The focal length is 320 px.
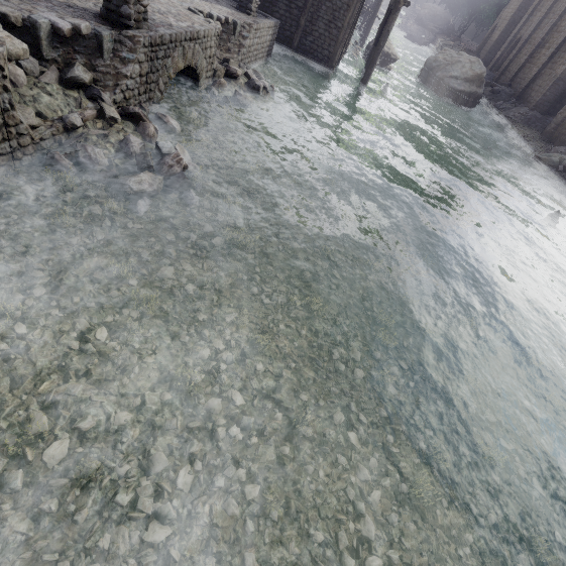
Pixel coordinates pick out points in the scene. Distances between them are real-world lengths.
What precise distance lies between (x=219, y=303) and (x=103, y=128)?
15.1 ft

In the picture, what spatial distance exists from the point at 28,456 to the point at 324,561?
3.43m

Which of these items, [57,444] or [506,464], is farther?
[506,464]

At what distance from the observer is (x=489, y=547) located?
4597mm

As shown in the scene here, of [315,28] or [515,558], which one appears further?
[315,28]

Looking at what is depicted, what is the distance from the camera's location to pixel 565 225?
17.6 meters

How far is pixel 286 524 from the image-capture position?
3.75 metres

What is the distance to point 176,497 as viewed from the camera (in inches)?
135

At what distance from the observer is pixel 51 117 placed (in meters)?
5.96

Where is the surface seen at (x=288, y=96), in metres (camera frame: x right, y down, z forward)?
(0.19, -8.35, 14.81)

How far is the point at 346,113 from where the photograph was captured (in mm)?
16907

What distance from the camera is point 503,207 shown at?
1656 centimetres

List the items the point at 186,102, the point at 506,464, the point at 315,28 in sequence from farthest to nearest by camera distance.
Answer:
the point at 315,28
the point at 186,102
the point at 506,464

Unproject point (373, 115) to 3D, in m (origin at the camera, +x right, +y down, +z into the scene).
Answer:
(5.20, -9.63, 19.19)

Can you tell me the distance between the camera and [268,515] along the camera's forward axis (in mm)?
3724

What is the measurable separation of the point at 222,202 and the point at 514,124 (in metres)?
35.4

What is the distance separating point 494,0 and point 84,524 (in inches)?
3144

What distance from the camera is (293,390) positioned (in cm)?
499

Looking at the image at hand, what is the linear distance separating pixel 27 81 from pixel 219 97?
255 inches

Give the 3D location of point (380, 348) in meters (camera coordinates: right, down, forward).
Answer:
(1.93, 1.31, 6.45)

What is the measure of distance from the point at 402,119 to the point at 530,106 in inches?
810

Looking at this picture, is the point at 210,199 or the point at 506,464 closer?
the point at 506,464

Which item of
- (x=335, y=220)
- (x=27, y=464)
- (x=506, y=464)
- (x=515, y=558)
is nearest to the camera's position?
(x=27, y=464)
